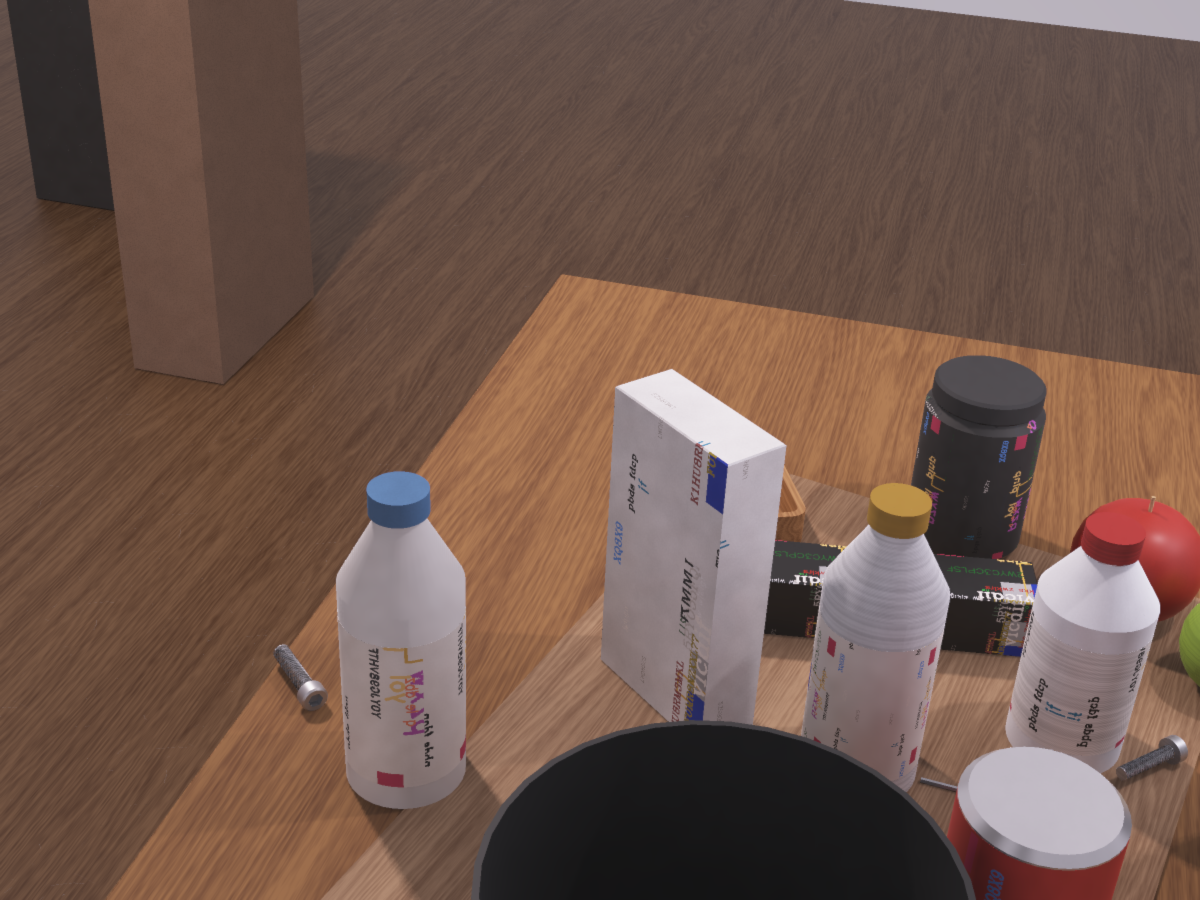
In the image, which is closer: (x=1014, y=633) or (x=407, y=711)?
(x=407, y=711)

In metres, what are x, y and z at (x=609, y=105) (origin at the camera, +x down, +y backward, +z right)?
(-0.898, -4.125, 0.025)

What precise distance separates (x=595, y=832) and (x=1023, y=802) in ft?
0.624

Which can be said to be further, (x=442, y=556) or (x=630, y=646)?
(x=630, y=646)

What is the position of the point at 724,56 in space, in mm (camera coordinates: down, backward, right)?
(-1126, -4528, 356)

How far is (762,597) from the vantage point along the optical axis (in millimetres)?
833

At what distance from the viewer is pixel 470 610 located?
965 millimetres

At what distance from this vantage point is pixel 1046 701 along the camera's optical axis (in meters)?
0.843

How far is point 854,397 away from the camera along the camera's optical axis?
1215 millimetres

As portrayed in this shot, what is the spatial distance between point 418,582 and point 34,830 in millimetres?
1300

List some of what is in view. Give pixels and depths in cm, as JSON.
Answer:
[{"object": "jar", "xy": [979, 454], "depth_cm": 97.8}]

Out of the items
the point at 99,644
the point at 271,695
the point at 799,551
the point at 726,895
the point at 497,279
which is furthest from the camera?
the point at 497,279

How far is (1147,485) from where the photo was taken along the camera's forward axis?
1122mm

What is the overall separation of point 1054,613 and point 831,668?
12.3 centimetres

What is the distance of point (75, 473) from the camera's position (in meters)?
2.514

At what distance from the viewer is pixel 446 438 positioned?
113.7 cm

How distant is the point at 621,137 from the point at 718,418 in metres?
3.210

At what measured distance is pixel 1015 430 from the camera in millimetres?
973
